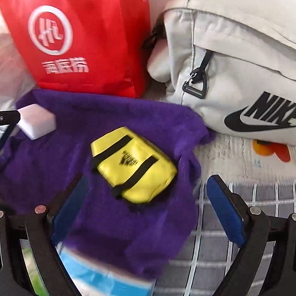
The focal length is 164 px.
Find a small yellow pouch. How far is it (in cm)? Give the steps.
Position in the image: (134, 164)
Endpoints: (108, 183), (153, 145)
Size in the image = √((153 - 108)² + (183 - 145)²) = 59 px
Actual size ≈ 7.3 cm
Distance from the camera = focal length × actual size / size in the image = 164 × 7.3 / 59 = 20.3 cm
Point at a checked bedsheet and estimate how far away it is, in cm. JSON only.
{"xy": [208, 245], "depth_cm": 14.8}
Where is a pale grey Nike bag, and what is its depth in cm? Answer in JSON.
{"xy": [250, 78], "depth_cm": 15.7}
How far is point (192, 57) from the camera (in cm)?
18.5
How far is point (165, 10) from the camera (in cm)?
16.3
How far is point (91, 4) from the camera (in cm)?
13.6
